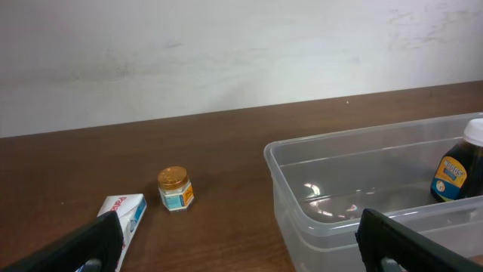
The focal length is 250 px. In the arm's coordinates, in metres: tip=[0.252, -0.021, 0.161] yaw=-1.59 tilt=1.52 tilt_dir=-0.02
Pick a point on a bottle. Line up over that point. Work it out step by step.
Bottle: pixel (456, 184)
Going straight down, the gripper lands: below the picture
Error right in the picture ≈ 0.249 m
Error up in the picture ≈ 0.159 m
Picture right, in the arm's axes = (cos(yaw), sin(yaw)) = (cos(-1.59), sin(-1.59)) = (-0.019, -1.000)
Picture up, in the arm's axes = (-sin(yaw), cos(yaw)) = (1.000, -0.019)
Move = error right × picture right + error up × picture up = 0.249 × (-0.019, -1.000) + 0.159 × (1.000, -0.019) = (0.154, -0.252) m
New position = tip + move = (0.252, -0.021) + (0.154, -0.252) = (0.406, -0.273) m
Length of the move = √(0.154² + (-0.252)²) = 0.295 m
Lined up before the move (within 0.02 m)? 0.295 ≥ 0.02, so no
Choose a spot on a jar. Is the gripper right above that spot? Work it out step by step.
Jar: pixel (175, 188)
Going straight down, the gripper lands: below the picture
Error right in the picture ≈ -0.093 m
Error up in the picture ≈ 0.179 m
Picture right, in the arm's axes = (cos(yaw), sin(yaw)) = (cos(-1.59), sin(-1.59)) = (-0.019, -1.000)
Picture up, in the arm's axes = (-sin(yaw), cos(yaw)) = (1.000, -0.019)
Move = error right × picture right + error up × picture up = -0.093 × (-0.019, -1.000) + 0.179 × (1.000, -0.019) = (0.181, 0.090) m
New position = tip + move = (0.252, -0.021) + (0.181, 0.090) = (0.433, 0.069) m
Length of the move = √(0.181² + 0.090²) = 0.202 m
Lined up (within 0.02 m)? 0.202 ≥ 0.02, so no
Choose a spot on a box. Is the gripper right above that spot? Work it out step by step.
Box: pixel (343, 172)
Going straight down, the gripper lands: below the picture
Error right in the picture ≈ 0.126 m
Error up in the picture ≈ 0.192 m
Picture right, in the arm's axes = (cos(yaw), sin(yaw)) = (cos(-1.59), sin(-1.59)) = (-0.019, -1.000)
Picture up, in the arm's axes = (-sin(yaw), cos(yaw)) = (1.000, -0.019)
Move = error right × picture right + error up × picture up = 0.126 × (-0.019, -1.000) + 0.192 × (1.000, -0.019) = (0.190, -0.130) m
New position = tip + move = (0.252, -0.021) + (0.190, -0.130) = (0.442, -0.151) m
Length of the move = √(0.190² + (-0.130)²) = 0.230 m
Lined up (within 0.02 m)? 0.230 ≥ 0.02, so no
